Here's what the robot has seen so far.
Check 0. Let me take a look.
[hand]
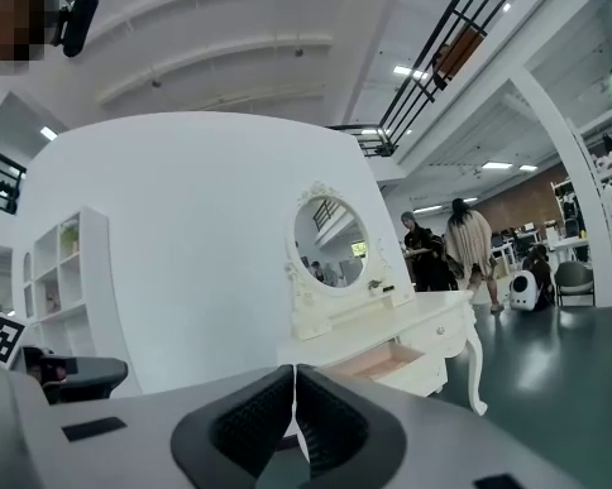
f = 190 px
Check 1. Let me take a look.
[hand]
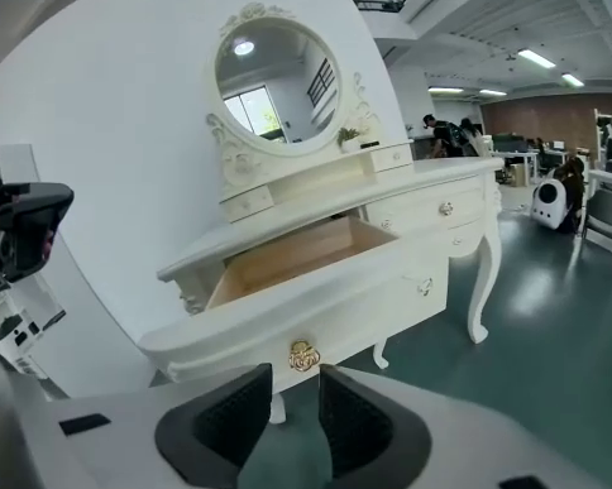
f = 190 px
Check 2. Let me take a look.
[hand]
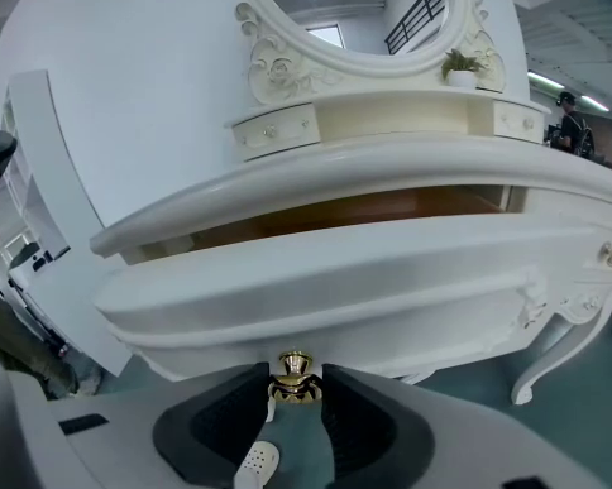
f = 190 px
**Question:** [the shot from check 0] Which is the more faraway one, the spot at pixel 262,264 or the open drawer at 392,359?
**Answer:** spot at pixel 262,264

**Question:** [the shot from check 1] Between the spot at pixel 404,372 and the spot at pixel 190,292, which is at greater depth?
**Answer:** spot at pixel 404,372

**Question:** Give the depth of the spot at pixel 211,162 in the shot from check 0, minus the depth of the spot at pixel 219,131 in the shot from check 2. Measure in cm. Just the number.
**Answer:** 68.4

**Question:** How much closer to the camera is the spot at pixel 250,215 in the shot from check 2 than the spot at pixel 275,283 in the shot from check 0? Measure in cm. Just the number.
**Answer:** 94.3

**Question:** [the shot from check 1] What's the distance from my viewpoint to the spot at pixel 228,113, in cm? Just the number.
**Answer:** 61.6

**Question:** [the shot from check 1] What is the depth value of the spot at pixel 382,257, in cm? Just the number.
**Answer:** 18.3

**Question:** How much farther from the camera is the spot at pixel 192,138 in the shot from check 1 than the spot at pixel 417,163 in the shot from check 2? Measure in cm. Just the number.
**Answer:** 57.4

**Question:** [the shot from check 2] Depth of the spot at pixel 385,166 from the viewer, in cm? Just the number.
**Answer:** 10.3

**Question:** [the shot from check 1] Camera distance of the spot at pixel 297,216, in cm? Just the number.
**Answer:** 36.6

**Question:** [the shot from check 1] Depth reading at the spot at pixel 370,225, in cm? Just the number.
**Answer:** 35.7

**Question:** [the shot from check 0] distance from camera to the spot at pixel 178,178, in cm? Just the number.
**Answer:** 113.8

